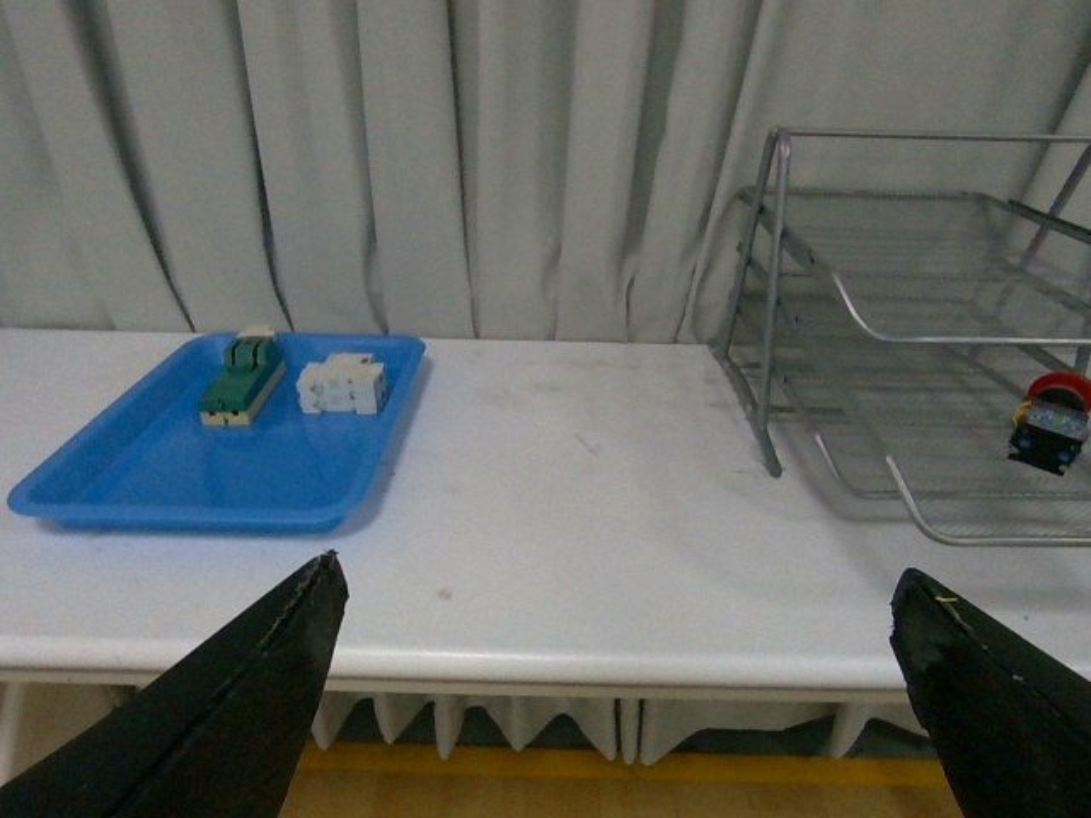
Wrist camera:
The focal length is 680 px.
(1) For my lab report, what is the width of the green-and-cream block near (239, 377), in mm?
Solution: ~55mm
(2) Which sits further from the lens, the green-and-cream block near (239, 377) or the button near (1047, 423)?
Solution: the green-and-cream block
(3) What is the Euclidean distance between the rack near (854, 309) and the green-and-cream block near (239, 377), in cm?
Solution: ~54.6cm
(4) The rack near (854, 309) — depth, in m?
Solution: ~0.460m
